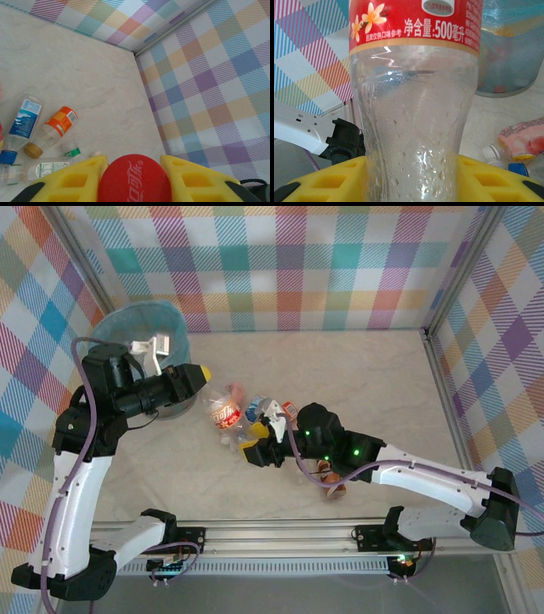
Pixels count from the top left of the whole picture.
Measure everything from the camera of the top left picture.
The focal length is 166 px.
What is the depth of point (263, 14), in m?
0.66
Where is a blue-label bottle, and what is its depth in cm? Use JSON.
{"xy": [24, 120], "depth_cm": 37.8}
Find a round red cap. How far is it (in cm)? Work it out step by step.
Position in the image: (134, 181)
Opposite edges: (101, 178), (167, 178)
Apparent size = 167 − 101 = 66 px
Real size ≈ 2.6 cm
Depth = focal length × real size / apparent size = 166 × 2.6 / 66 = 6.5 cm
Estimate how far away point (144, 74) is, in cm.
102.8
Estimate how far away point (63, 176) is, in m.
0.07
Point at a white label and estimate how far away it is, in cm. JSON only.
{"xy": [42, 171], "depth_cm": 36.4}
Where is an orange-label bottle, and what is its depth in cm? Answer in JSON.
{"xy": [57, 126], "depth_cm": 42.6}
